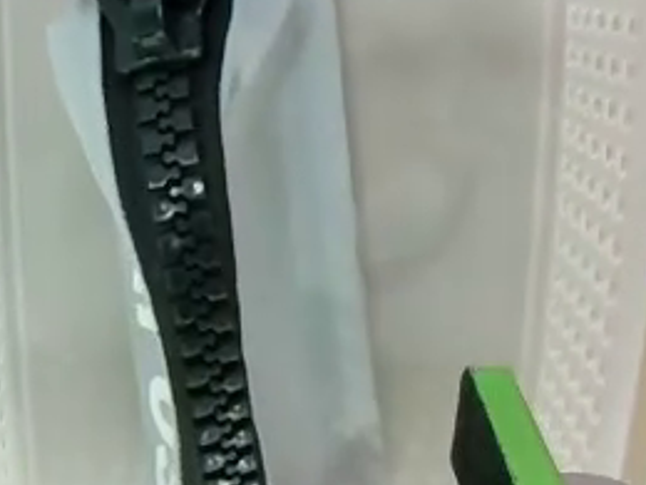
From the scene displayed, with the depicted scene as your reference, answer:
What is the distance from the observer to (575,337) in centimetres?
27.9

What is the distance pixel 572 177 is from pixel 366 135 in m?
0.068

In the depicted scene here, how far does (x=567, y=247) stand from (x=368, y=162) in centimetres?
7.1

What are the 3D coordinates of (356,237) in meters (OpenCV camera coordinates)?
(0.011, -0.002, 0.298)

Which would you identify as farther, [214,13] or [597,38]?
[597,38]

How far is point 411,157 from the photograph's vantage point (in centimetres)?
29.4

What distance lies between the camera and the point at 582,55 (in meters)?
0.264

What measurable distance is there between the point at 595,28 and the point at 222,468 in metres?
0.162

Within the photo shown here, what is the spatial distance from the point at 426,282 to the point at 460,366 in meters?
0.034

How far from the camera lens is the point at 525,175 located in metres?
0.295

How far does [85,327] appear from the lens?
0.312m

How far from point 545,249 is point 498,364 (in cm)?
4.4

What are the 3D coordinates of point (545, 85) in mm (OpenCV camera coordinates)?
(74, -50, 287)

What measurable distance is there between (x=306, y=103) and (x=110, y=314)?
4.07 inches

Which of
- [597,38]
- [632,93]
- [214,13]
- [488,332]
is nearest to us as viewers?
[214,13]

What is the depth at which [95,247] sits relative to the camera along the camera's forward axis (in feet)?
0.997

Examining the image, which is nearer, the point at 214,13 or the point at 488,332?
the point at 214,13

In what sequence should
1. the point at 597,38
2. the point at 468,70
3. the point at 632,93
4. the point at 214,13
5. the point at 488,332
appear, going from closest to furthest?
1. the point at 214,13
2. the point at 632,93
3. the point at 597,38
4. the point at 468,70
5. the point at 488,332

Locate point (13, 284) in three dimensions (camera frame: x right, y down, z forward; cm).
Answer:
(-10.9, 1.6, 30.7)

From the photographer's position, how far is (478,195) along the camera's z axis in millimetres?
297

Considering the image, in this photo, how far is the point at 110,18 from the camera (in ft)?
0.677

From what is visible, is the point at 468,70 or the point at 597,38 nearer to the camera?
the point at 597,38

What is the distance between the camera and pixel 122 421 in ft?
1.051
